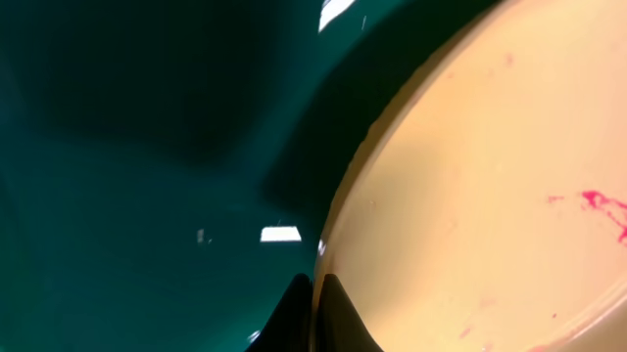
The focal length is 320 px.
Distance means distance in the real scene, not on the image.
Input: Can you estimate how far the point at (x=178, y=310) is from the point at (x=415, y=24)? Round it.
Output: 13 centimetres
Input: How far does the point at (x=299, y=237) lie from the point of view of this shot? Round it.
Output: 12 centimetres
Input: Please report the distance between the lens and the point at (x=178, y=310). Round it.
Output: 12 centimetres
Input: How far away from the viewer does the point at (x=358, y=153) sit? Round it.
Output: 10 centimetres
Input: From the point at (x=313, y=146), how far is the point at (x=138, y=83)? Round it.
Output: 5 centimetres
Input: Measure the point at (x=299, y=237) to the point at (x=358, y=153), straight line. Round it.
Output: 4 centimetres
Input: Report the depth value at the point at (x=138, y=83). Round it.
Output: 9 centimetres
